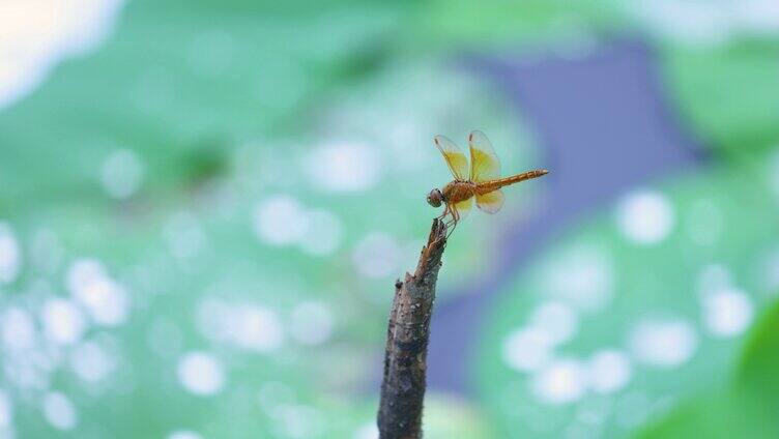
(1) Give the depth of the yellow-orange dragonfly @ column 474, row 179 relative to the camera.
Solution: 316 millimeters.
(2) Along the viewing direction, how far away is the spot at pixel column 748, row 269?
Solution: 457 millimeters.
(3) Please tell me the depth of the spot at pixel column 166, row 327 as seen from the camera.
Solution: 460 millimeters.
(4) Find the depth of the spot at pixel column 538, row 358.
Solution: 452 millimeters.
